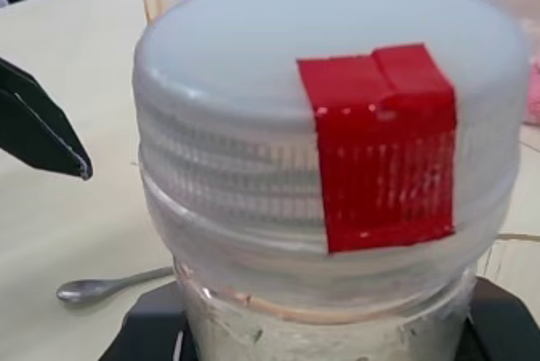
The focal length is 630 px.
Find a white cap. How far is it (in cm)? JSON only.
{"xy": [250, 210], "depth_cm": 5.6}
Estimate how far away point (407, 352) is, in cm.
6.6
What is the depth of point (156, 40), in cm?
6.3
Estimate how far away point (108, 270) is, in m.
0.32
